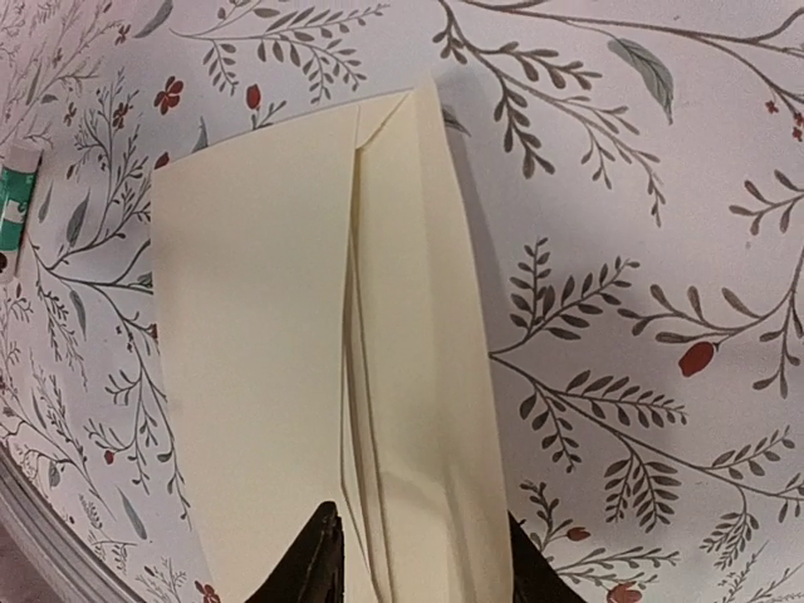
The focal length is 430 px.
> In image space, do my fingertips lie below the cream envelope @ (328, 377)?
Yes.
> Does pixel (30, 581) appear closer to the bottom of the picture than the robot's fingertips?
Yes.
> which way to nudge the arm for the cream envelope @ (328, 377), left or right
Hmm, left.
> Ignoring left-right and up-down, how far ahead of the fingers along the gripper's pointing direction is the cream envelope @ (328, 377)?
Estimated 41 mm.
